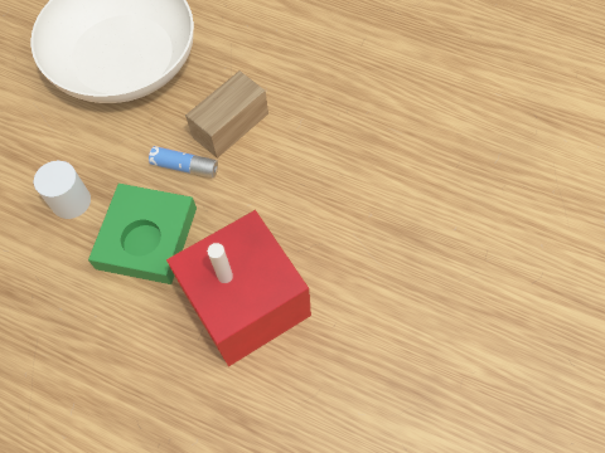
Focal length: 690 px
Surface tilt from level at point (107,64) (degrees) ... 0
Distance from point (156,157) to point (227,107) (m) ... 0.065
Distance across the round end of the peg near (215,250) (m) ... 0.009
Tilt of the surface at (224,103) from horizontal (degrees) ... 0
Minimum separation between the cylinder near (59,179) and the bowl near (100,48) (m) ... 0.057
